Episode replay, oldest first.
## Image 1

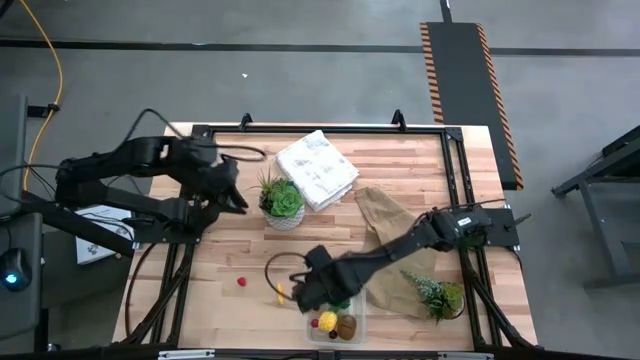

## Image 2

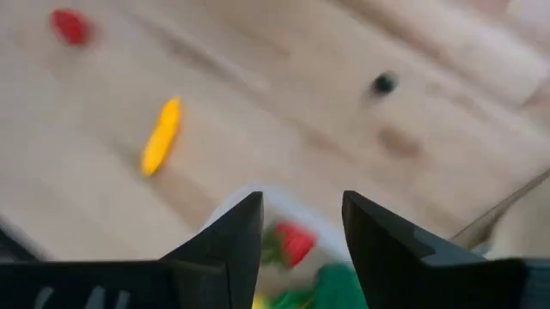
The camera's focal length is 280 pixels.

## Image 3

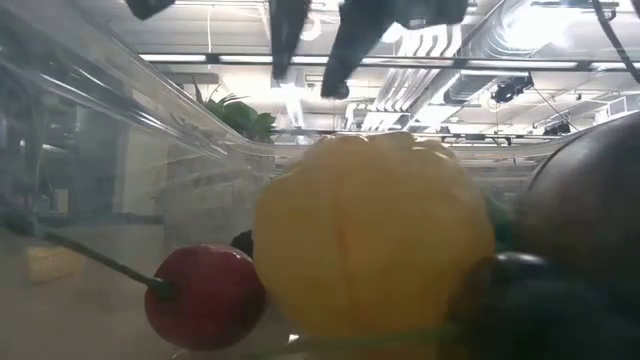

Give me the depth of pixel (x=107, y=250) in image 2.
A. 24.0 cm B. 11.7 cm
A
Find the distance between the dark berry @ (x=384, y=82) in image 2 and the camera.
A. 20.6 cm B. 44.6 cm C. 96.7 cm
A
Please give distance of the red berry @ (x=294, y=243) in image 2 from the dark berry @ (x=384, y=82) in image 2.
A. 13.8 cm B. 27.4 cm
A
